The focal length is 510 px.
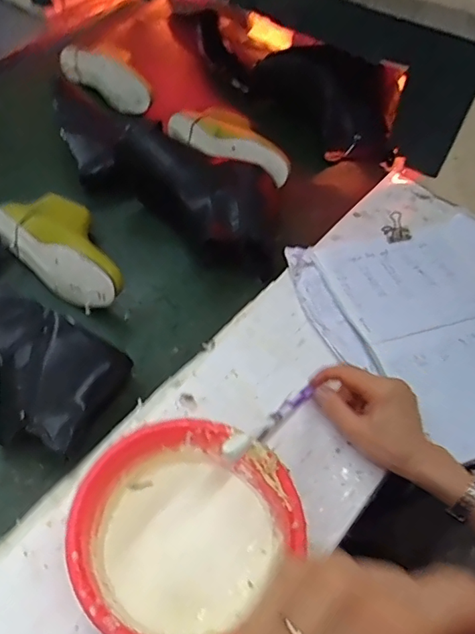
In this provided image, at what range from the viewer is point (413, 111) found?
834mm

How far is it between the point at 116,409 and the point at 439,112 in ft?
2.100

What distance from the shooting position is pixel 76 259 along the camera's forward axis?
0.628m

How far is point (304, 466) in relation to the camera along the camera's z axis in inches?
20.48

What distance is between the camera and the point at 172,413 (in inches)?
21.26

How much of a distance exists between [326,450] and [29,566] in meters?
0.310

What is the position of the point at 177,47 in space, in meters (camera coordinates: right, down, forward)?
(-0.126, -0.553, 1.112)

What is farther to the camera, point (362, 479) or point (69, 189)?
point (69, 189)

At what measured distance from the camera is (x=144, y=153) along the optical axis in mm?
753

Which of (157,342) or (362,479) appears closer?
(362,479)

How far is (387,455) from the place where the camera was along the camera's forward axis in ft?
1.648

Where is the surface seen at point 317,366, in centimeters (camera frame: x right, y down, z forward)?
(8.9, 5.8, 58.4)

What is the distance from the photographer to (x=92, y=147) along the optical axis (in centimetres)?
79.7

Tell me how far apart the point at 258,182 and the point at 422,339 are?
32.3 cm

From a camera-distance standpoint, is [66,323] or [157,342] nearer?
[66,323]

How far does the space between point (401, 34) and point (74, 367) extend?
23.11 inches

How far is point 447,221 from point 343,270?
0.618 feet

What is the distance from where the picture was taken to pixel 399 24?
0.695 metres

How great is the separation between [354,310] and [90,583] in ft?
1.395

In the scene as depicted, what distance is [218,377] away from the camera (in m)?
0.581

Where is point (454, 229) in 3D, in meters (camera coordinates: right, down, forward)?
(0.298, -0.117, 0.743)

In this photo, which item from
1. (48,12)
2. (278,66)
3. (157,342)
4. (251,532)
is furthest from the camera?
(48,12)

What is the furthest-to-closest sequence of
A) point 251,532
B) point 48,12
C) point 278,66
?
point 48,12, point 278,66, point 251,532
